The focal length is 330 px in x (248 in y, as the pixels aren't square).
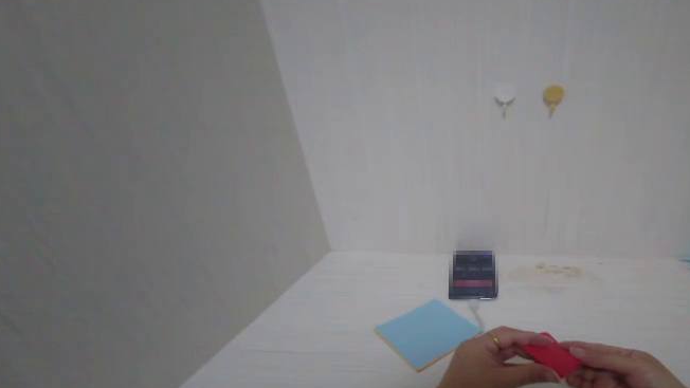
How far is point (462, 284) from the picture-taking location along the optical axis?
1.609 feet

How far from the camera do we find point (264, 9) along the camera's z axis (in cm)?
55.2

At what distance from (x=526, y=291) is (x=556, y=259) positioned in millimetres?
141

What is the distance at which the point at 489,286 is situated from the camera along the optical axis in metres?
0.470

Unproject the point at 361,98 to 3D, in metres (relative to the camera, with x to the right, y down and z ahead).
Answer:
(0.030, -0.193, 0.547)

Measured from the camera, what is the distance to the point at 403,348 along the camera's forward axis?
15.41 inches

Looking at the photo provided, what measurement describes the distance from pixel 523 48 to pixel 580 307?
48.8 centimetres

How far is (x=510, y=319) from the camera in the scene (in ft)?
1.284

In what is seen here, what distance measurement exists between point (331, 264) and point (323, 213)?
0.128 meters

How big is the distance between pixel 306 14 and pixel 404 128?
0.765 feet

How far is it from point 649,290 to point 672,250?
158mm

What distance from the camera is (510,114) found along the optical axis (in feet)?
1.524

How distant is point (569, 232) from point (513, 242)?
108 millimetres

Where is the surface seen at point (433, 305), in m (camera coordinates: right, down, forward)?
(0.124, 0.217, 0.460)

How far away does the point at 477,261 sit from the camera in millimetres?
543

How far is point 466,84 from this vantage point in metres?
0.471

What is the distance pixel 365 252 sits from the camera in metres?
0.676

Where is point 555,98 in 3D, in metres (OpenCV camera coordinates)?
(0.299, -0.191, 0.427)
